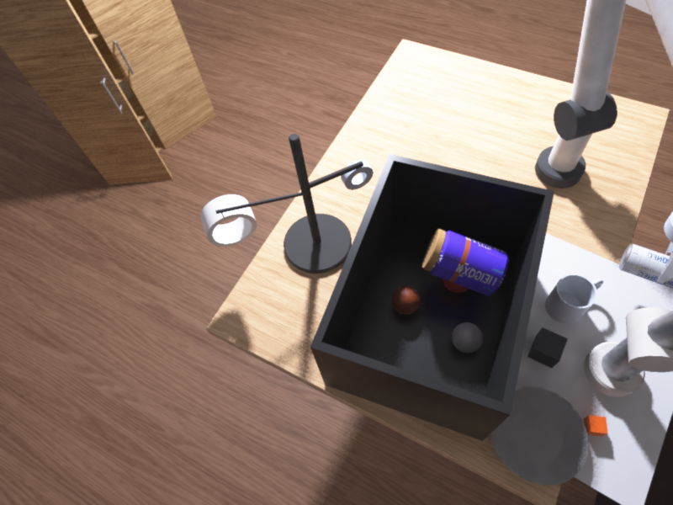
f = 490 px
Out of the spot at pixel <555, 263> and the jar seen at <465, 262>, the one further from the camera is the spot at pixel <555, 263>.
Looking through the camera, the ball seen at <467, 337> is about 90.4 cm away.
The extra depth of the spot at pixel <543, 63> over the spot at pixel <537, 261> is 178.9 cm.
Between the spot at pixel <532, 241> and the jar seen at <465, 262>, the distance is 11.7 cm.
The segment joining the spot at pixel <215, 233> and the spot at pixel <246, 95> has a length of 189.1 cm.
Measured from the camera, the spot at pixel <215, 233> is 95.2 cm away.
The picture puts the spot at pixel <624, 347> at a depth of 79.7 cm.
